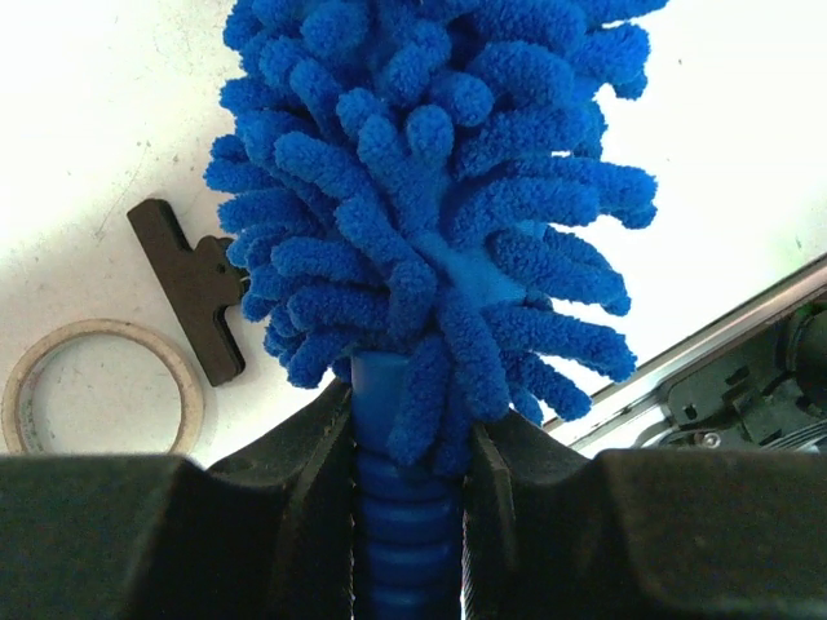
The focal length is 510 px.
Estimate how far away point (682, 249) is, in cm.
29.3
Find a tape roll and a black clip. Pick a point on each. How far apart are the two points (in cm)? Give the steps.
Tape roll: pixel (18, 412), depth ≈ 24.9 cm
Black clip: pixel (199, 280), depth ≈ 25.2 cm
Gap in the image plane ≈ 11.1 cm
Depth gap = 25.2 − 24.9 = 0.3 cm
Total distance = √(gap in the image plane² + depth gap²) = √(11.1² + 0.3²) = 11.1 cm
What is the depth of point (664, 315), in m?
0.292
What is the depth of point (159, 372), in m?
0.262
